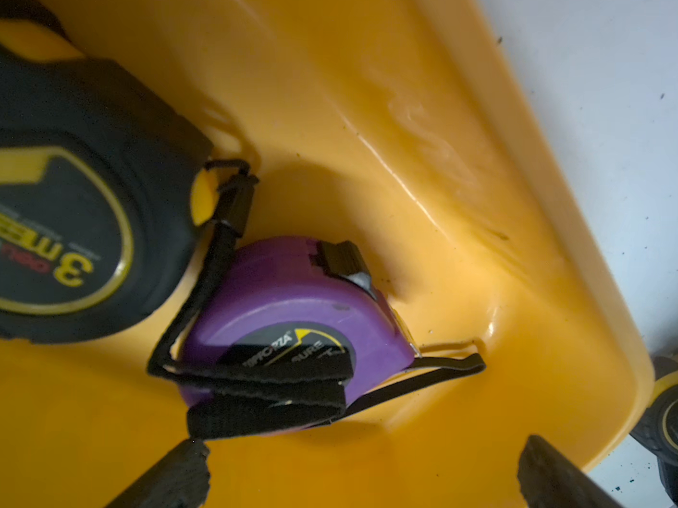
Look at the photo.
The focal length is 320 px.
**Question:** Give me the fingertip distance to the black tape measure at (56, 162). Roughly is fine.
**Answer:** 10 cm.

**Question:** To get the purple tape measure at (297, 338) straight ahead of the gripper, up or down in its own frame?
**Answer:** Up.

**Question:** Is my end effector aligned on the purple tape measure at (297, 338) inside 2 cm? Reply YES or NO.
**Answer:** NO.

